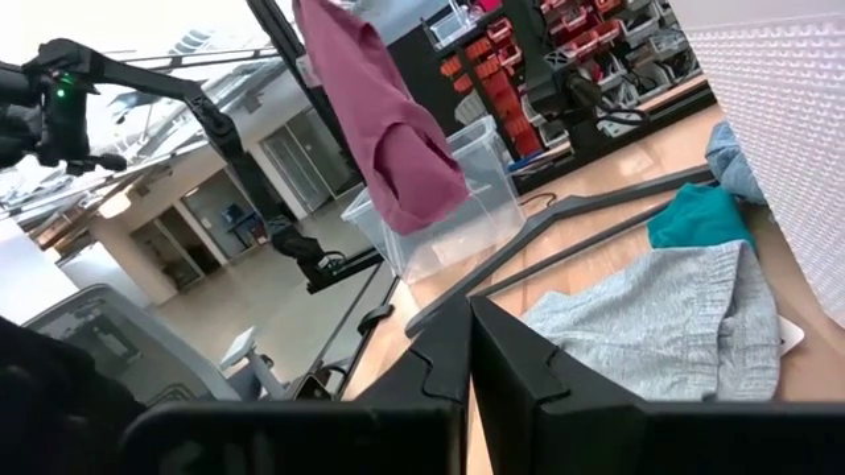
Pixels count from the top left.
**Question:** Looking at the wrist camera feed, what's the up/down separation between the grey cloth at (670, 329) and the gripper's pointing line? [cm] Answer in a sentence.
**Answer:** Nudge it 10.5 centimeters down.

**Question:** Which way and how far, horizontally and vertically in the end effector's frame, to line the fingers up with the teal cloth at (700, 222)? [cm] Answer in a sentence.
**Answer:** The gripper should go 23.2 centimeters right and 6.0 centimeters down.

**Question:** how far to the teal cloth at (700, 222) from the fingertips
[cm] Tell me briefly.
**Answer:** Close to 35.1 centimeters.

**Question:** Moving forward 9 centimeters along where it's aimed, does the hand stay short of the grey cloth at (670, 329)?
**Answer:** Yes

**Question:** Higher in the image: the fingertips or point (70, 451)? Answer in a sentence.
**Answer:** In the image, the fingertips appear higher than point (70, 451).

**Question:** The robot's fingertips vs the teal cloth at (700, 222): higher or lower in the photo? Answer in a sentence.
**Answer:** In the photo, the robot's fingertips appear lower than the teal cloth at (700, 222).

